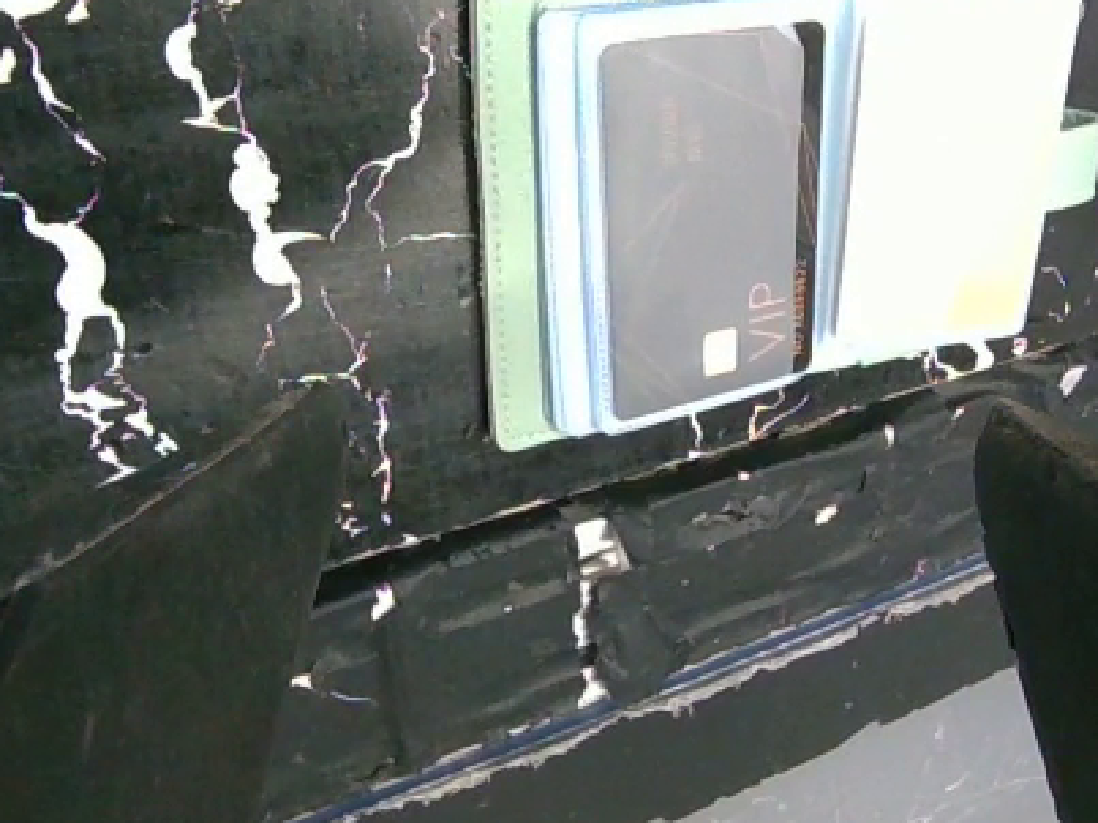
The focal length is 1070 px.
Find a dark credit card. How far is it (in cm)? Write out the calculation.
Pixel: (707, 113)
Edge pixels: (710, 34), (722, 394)
Span in the image = √((722 - 710)² + (394 - 34)²) = 360 px
Real span ≈ 8.3 cm
Distance = focal length × real span / span in the image = 1070 × 8.3 / 360 = 24.7 cm
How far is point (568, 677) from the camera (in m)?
0.29
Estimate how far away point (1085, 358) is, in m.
0.34
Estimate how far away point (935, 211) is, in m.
0.26
